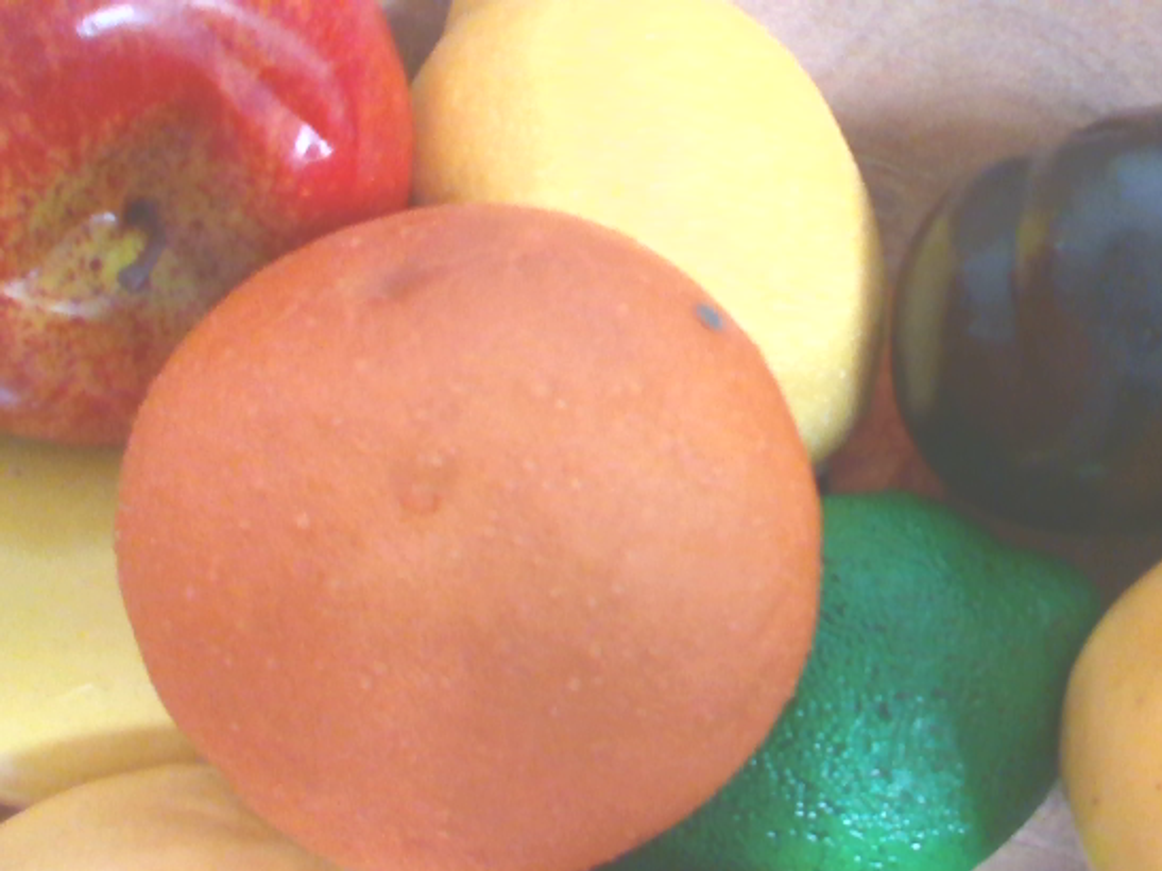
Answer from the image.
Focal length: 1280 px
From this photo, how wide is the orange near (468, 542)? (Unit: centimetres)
6.7
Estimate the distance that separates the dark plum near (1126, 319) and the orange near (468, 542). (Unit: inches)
3.5
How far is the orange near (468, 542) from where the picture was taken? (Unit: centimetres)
11.5
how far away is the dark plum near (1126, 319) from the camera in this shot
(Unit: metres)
0.158
